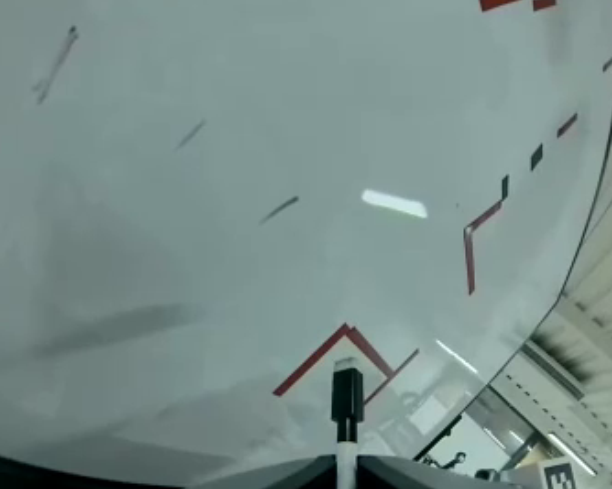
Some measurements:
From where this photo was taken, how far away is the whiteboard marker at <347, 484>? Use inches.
The whiteboard marker at <347, 484> sits about 3.2 in away.
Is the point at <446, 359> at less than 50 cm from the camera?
Yes.
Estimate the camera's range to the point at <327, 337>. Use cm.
I'd say 20.0 cm.
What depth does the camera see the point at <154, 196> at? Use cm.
Maybe 11.3 cm.
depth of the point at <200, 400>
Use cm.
Maybe 16.1 cm.
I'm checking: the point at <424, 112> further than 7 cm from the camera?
Yes.
